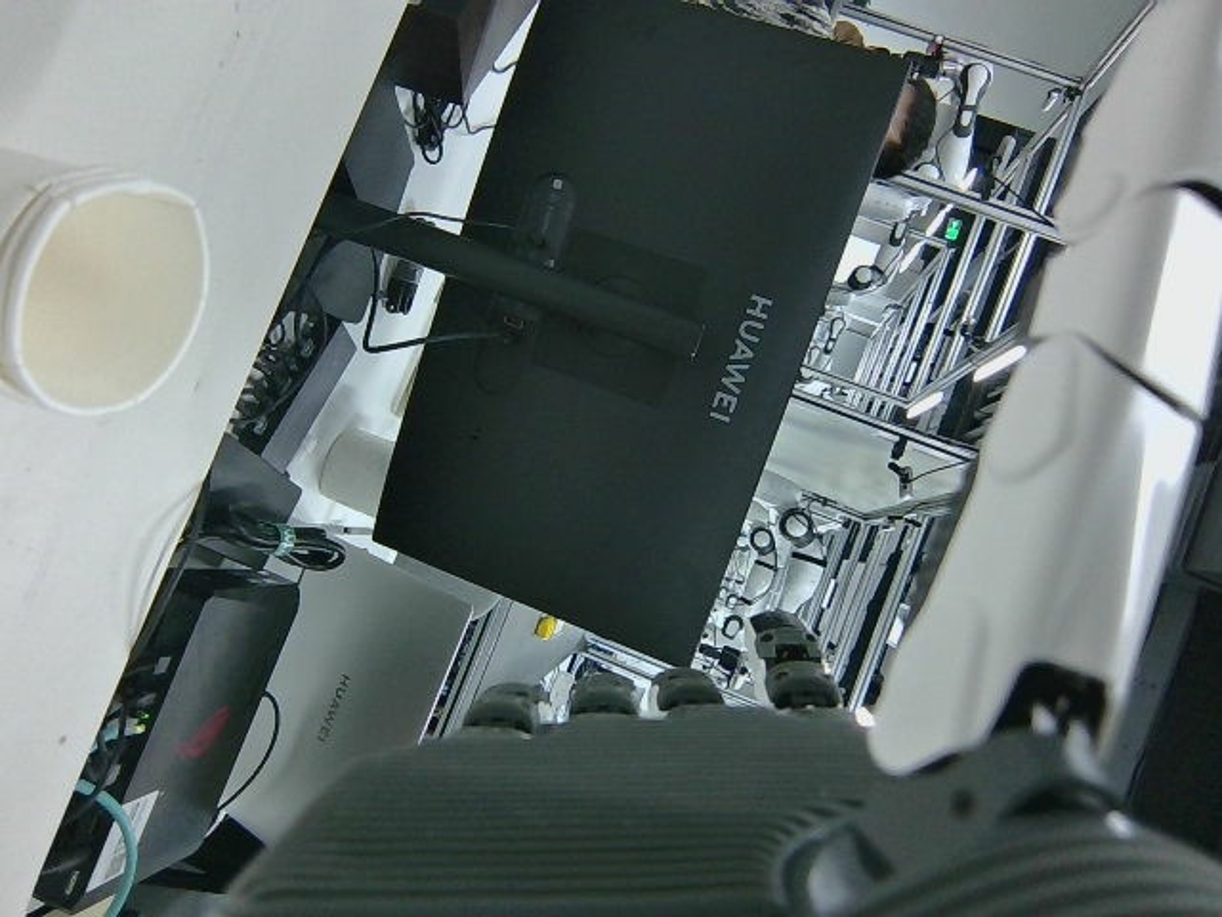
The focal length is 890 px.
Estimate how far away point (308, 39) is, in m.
0.509
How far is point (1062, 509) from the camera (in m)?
0.074
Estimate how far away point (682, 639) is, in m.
0.756
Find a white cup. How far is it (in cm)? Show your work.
Location: (104, 249)
Edge pixels: (104, 169), (104, 411)
Span in the image = 411 - 169 = 242 px
Real span ≈ 7.8 cm
Depth = focal length × real span / span in the image = 890 × 7.8 / 242 = 28.7 cm
